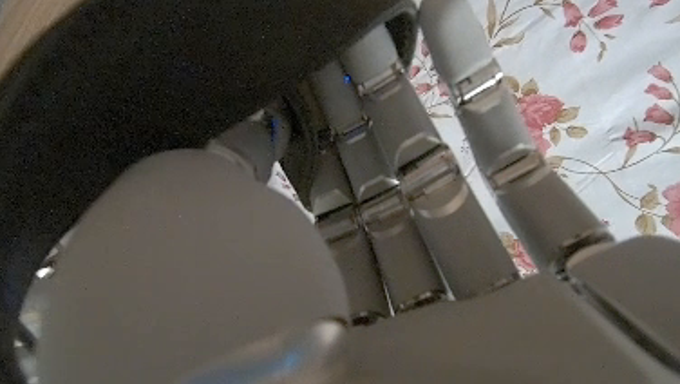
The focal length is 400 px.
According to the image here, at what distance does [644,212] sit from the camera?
18.77 inches

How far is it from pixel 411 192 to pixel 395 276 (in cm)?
2.1

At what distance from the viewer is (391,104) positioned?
11.4 centimetres

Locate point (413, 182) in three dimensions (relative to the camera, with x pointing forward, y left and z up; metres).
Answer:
(0.108, -0.020, 0.002)

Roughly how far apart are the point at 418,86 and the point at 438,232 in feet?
1.567

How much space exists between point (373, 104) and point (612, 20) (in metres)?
0.430

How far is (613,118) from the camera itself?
0.456 meters

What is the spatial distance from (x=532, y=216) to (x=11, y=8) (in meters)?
0.625

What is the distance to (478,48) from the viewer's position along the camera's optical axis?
0.108 m

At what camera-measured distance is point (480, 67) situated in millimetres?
109

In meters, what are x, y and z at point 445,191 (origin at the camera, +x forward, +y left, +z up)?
(0.104, -0.027, 0.000)

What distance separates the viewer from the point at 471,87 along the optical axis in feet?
0.360

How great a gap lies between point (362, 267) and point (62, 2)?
614 mm

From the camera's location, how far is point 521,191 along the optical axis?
3.96 inches

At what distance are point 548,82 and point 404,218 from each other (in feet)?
1.455

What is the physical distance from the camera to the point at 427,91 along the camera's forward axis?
1.796 feet

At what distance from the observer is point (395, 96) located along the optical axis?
4.52 inches

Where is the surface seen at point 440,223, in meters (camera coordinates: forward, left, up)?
(0.102, -0.026, -0.008)
